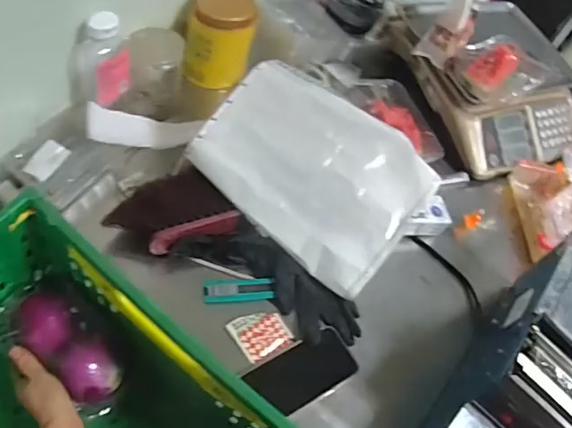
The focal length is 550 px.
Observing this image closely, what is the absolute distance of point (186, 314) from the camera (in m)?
0.664

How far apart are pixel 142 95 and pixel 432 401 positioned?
0.612 metres

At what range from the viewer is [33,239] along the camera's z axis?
0.560 m

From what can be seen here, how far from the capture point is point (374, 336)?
2.305ft

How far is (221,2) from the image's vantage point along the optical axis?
800 millimetres

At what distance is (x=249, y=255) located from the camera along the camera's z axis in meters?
0.694

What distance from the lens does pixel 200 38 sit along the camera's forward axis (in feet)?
2.675

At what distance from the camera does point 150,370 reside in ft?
2.083

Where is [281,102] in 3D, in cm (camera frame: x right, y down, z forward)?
(-0.7, -14.0, 67.4)

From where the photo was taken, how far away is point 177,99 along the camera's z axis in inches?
32.44

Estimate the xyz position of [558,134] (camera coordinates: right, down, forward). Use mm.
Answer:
(535, -175, 990)

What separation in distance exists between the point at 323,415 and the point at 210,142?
0.362 m

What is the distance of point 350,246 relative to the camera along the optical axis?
2.244ft

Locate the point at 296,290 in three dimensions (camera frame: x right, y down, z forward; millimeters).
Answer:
(13, 97, 690)
